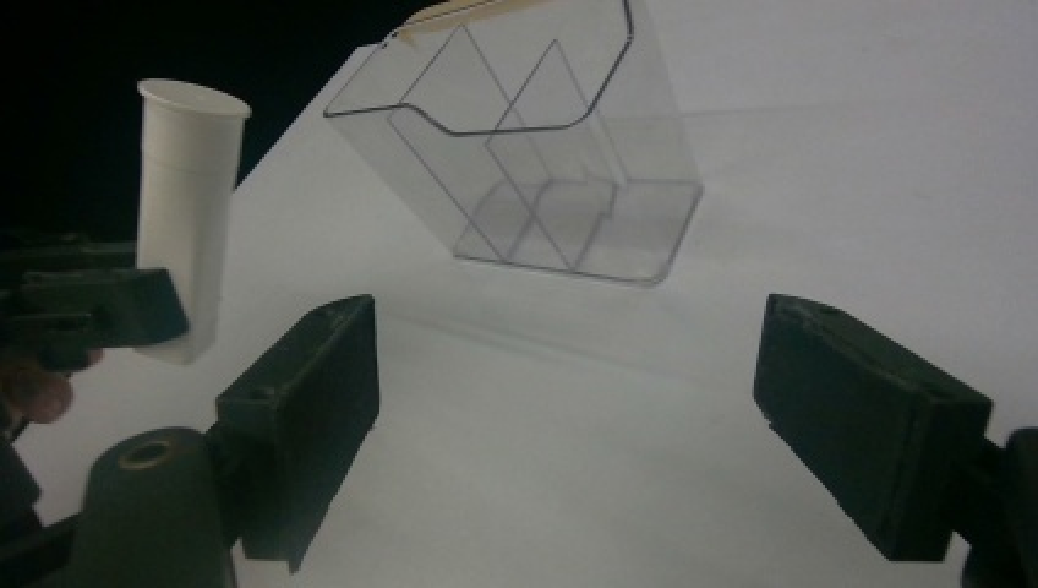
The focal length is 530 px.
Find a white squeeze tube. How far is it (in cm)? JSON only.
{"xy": [197, 116], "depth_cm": 14.7}
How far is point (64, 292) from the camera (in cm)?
15.6
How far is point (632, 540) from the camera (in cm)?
16.8
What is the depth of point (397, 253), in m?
0.326
